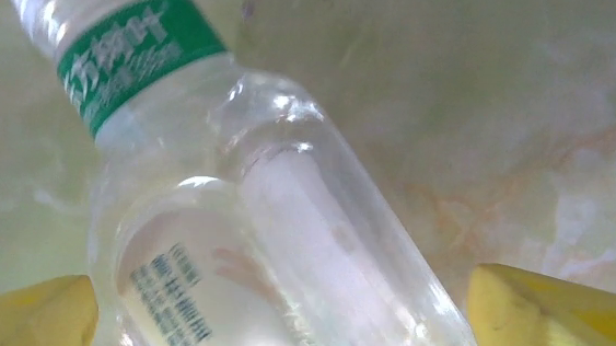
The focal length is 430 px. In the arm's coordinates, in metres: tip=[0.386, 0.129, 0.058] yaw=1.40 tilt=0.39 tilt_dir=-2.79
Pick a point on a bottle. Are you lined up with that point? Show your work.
Bottle: pixel (281, 276)
Spot straight below the gripper: (280, 290)
Gap right in the image ≈ 0.002 m
Gap up in the image ≈ 0.006 m
Image right, in the arm's axes = (cos(yaw), sin(yaw)) = (cos(1.40), sin(1.40)) = (0.170, 0.985)
Image up, in the arm's axes = (-sin(yaw), cos(yaw)) = (-0.985, 0.170)
Move = gap right × image right + gap up × image up = 0.002 × (0.170, 0.985) + 0.006 × (-0.985, 0.170) = (-0.006, 0.003) m
Goal = tip + move = (0.386, 0.129) + (-0.006, 0.003) = (0.380, 0.132) m
Length of the move = √((-0.006)² + 0.003²) = 0.007 m
Lined up (within 0.02 m)? 0.007 < 0.02, so yes
